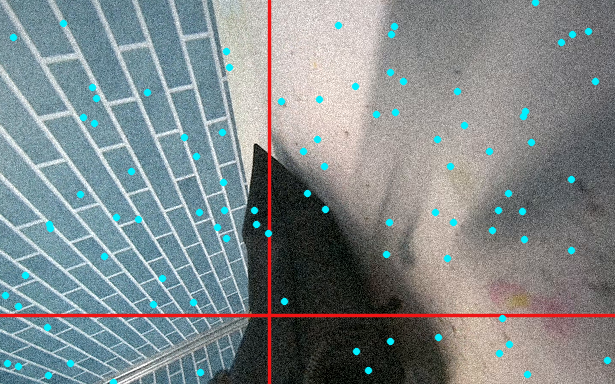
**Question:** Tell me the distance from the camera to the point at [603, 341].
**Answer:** 7.5 cm

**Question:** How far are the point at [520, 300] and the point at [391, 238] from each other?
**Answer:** 6.9 cm

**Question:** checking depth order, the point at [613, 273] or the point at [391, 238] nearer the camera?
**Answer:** The point at [613, 273]

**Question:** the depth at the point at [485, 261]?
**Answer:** 10.5 cm

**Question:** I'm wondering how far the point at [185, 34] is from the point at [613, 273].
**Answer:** 48.0 cm

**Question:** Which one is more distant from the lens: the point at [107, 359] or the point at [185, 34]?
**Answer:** The point at [107, 359]

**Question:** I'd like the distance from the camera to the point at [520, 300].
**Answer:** 9.5 cm

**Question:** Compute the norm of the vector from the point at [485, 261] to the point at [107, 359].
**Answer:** 102.0 cm

